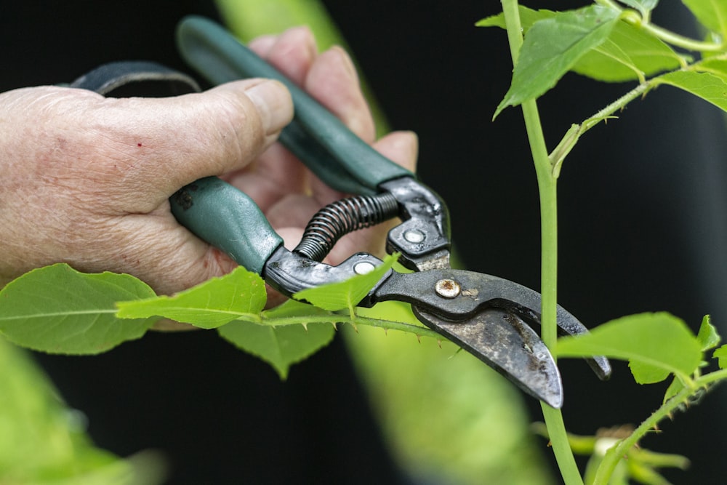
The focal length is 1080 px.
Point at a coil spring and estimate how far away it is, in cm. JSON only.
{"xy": [344, 222], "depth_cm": 39.1}
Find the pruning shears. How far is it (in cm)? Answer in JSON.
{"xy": [374, 202], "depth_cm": 40.0}
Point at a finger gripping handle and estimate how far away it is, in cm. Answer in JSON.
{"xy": [310, 115], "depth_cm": 45.2}
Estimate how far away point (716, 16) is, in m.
0.296
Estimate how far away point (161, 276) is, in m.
0.396
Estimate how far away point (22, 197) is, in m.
0.378
